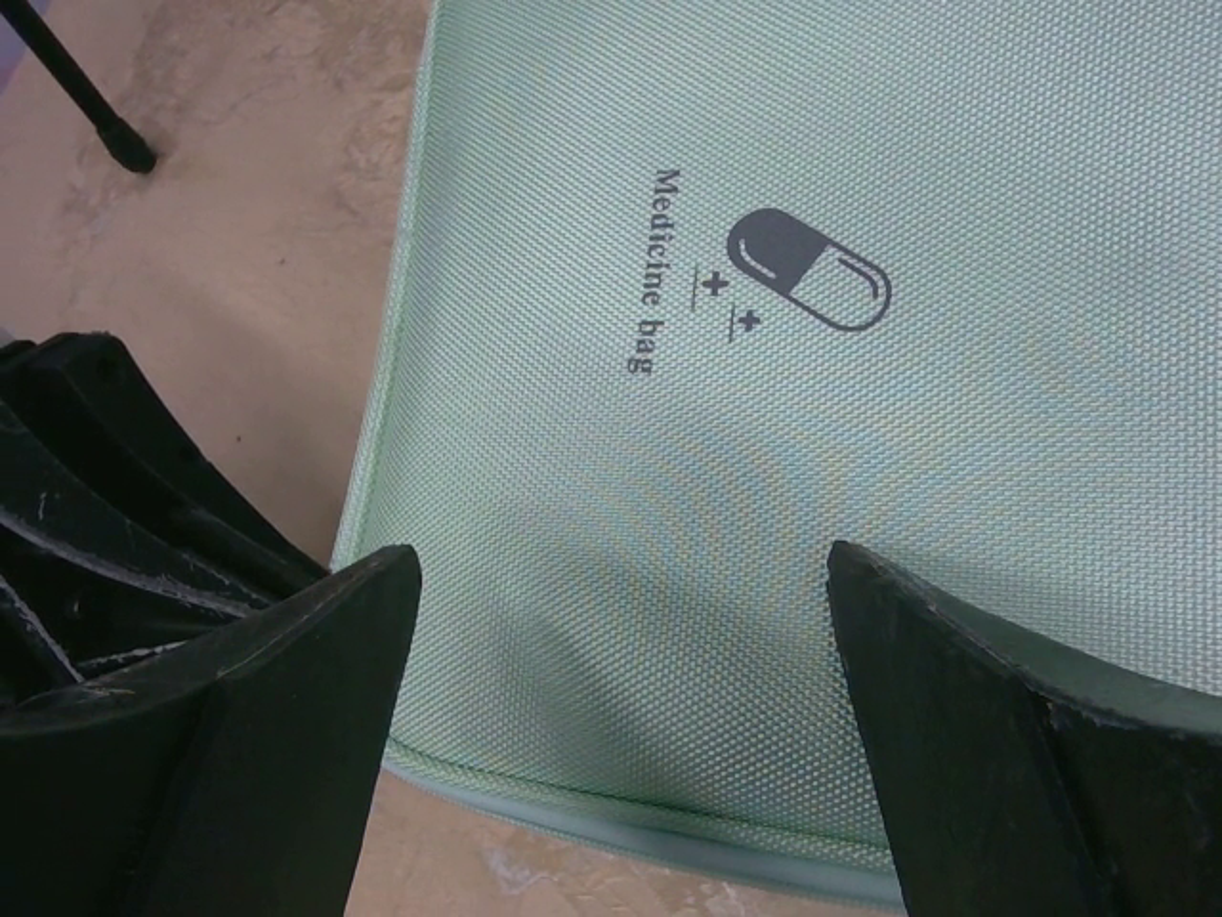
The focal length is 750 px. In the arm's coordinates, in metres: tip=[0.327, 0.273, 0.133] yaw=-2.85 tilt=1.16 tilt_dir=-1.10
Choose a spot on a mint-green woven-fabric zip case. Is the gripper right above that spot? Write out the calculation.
Mint-green woven-fabric zip case: pixel (760, 281)
Spot straight below the gripper: (652, 571)
Offset right in the picture ≈ 0.027 m
Offset up in the picture ≈ 0.064 m
Picture right, in the arm's axes = (cos(yaw), sin(yaw)) = (cos(-2.85), sin(-2.85)) = (-0.958, -0.287)
Picture up, in the arm's axes = (-sin(yaw), cos(yaw)) = (0.287, -0.958)
Move = offset right × picture right + offset up × picture up = 0.027 × (-0.958, -0.287) + 0.064 × (0.287, -0.958) = (-0.007, -0.069) m
Target = tip + move = (0.327, 0.273) + (-0.007, -0.069) = (0.320, 0.204) m
Length of the move = √((-0.007)² + (-0.069)²) = 0.069 m
Lined up (within 0.02 m)? 0.069 ≥ 0.02, so no
